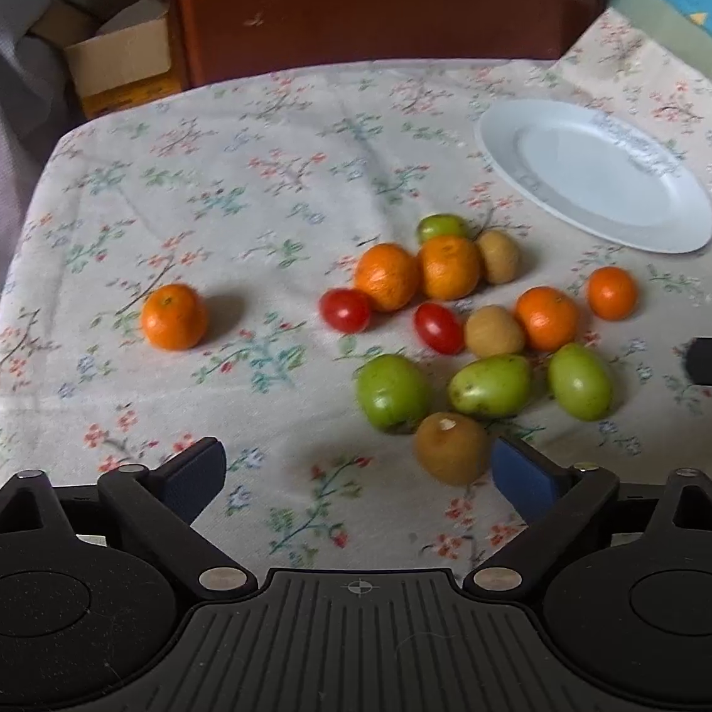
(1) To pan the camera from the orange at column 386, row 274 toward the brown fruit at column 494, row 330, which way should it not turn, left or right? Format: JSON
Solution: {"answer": "left"}
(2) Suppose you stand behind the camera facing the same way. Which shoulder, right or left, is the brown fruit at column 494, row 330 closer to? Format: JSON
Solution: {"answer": "right"}
